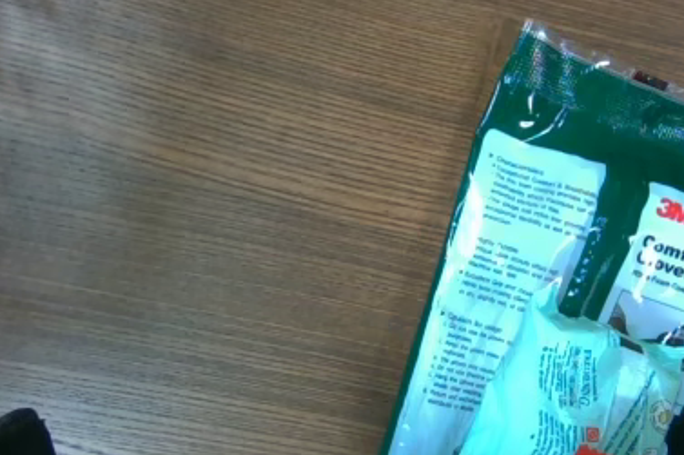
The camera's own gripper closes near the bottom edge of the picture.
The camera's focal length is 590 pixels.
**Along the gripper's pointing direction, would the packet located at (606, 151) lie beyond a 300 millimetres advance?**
No.

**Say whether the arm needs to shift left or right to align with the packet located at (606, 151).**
Right.

